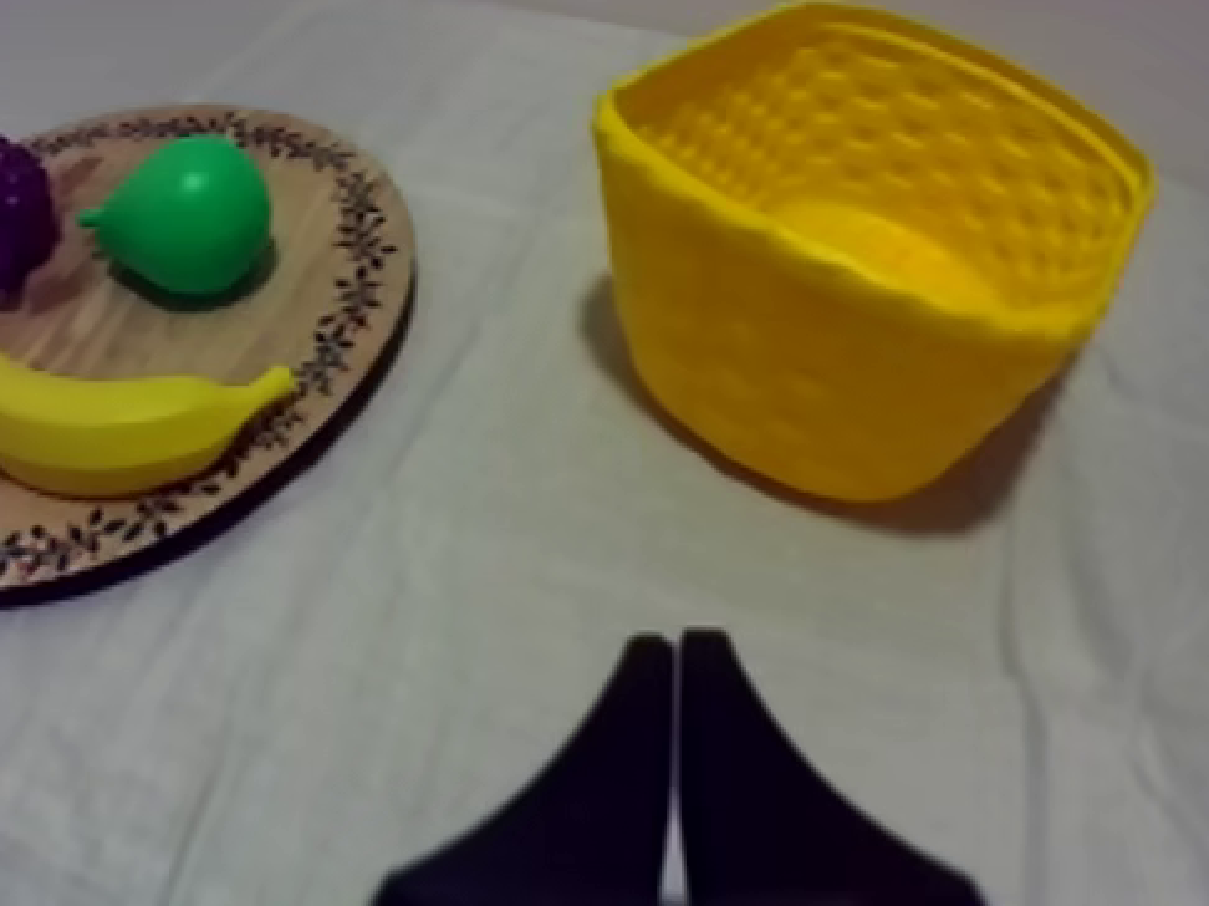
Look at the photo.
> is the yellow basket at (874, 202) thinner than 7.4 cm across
nope
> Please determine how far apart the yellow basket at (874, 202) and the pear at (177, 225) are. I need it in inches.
12.4 in
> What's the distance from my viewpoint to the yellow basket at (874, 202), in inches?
18.0 in
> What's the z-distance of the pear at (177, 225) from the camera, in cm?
32.0 cm
